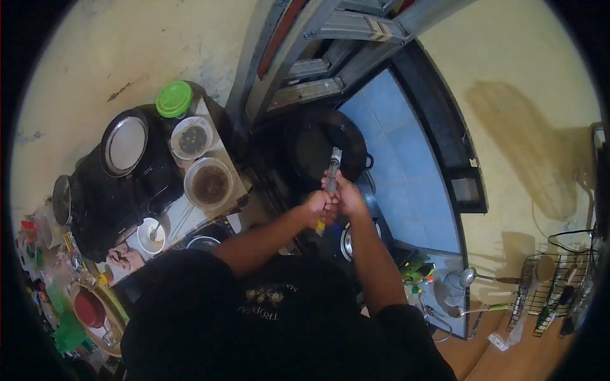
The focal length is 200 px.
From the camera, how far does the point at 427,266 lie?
695mm

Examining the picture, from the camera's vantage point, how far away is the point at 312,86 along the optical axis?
674 millimetres

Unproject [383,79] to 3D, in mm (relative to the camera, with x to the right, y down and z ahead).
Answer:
(243, -378, 548)

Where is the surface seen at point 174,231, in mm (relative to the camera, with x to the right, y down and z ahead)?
(-470, 137, 545)

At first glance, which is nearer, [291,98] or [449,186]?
[449,186]

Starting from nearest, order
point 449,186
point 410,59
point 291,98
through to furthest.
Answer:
point 410,59 → point 449,186 → point 291,98

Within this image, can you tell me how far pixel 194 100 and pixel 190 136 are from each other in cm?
16.2

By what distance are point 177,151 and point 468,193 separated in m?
1.02

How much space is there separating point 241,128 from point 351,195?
599mm

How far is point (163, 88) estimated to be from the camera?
1.408ft

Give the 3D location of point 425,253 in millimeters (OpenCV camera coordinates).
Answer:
(532, 289, 777)

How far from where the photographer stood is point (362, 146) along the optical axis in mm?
727

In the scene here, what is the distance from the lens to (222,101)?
80.2 cm

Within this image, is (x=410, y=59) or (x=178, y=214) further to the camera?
(x=178, y=214)

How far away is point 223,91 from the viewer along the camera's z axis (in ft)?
2.41

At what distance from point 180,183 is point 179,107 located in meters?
0.25

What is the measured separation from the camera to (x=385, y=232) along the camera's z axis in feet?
3.12

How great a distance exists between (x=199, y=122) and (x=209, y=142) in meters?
0.09

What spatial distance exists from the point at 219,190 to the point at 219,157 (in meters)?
0.13

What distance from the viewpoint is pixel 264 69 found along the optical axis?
403 mm

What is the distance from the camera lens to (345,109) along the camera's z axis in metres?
0.78

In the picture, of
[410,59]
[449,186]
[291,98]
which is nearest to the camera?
[410,59]
